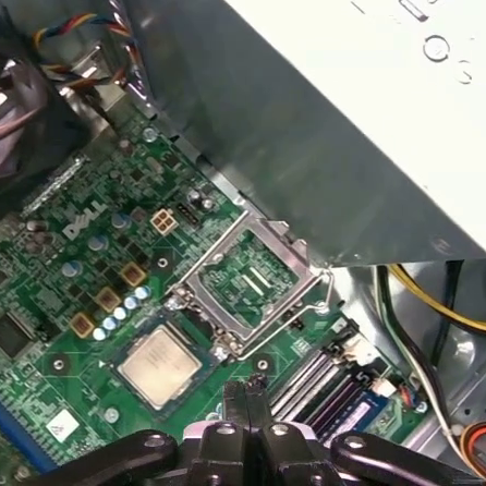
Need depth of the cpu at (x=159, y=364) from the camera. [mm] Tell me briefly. From where the picture was taken, the cpu at (x=159, y=364) is about 219 millimetres away.
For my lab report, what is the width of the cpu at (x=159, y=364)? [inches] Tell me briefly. The cpu at (x=159, y=364) measures 1.4 inches across.
